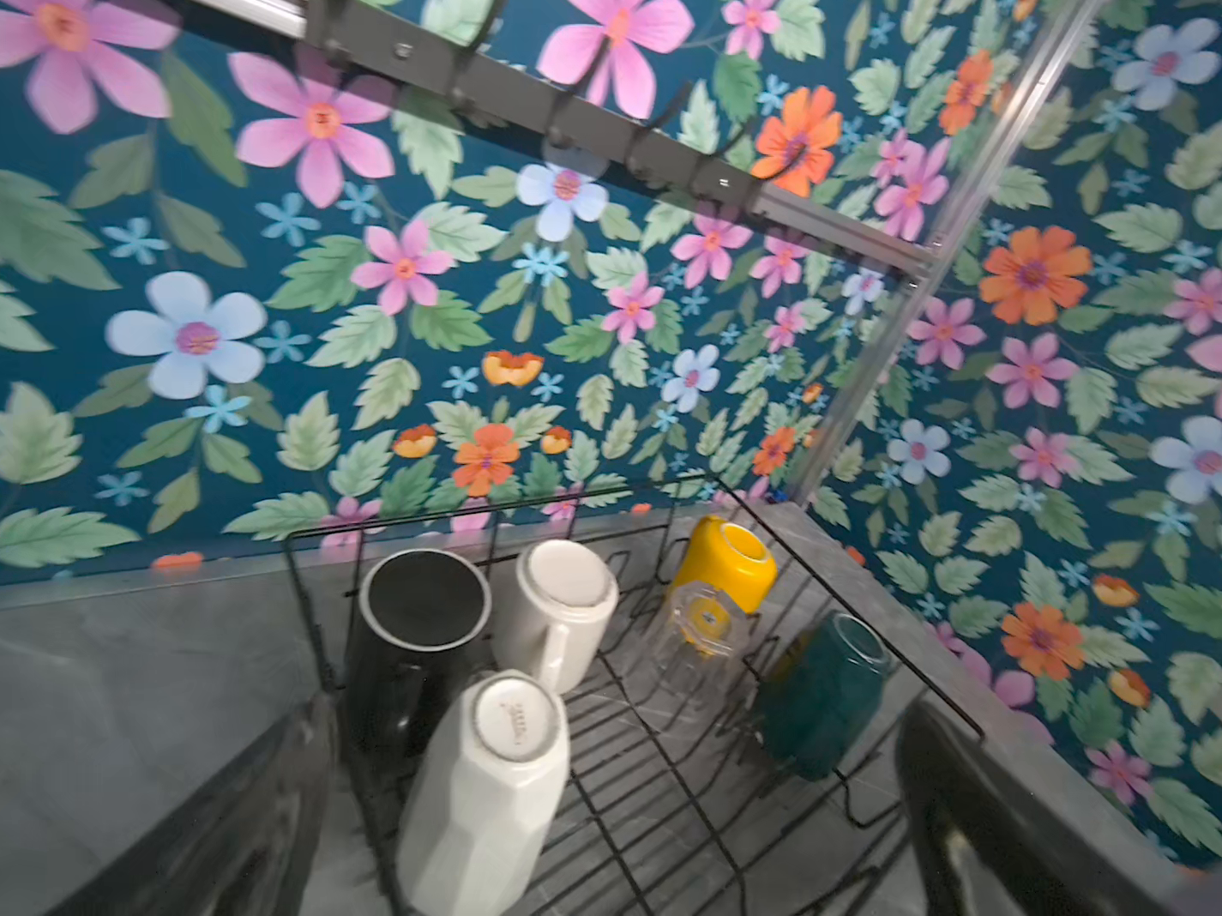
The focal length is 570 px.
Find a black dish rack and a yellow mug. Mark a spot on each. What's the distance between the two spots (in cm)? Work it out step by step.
Black dish rack: at (688, 828), depth ~ 6.7 cm
Yellow mug: at (728, 560), depth ~ 52.0 cm
Offset in the image plane ~ 12.4 cm
Depth offset = 52.0 - 6.7 = 45.3 cm
Distance = sqrt(offset in the image plane**2 + depth offset**2) = sqrt(12.4**2 + 45.3**2) = 47.0 cm
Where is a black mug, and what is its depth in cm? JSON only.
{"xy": [419, 606], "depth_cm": 35.9}
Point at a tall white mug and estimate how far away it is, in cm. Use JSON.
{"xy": [556, 592], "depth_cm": 42.6}
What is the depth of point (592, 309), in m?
0.58
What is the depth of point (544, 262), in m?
0.53
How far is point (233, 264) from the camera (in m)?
0.40
